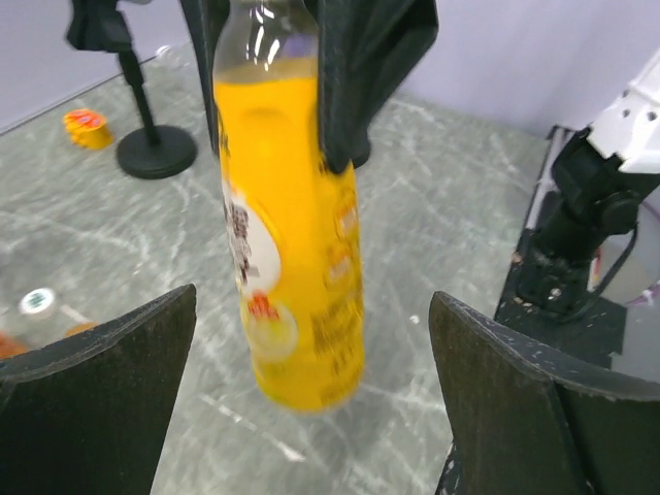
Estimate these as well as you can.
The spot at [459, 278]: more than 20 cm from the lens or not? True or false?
True.

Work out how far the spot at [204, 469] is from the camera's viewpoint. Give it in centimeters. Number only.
32.1

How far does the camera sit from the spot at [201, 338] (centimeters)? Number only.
39.4

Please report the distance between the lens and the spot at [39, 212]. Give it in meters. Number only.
0.489

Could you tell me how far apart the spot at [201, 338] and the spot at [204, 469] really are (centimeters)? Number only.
11.8

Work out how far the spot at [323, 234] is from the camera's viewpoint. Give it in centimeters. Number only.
16.5

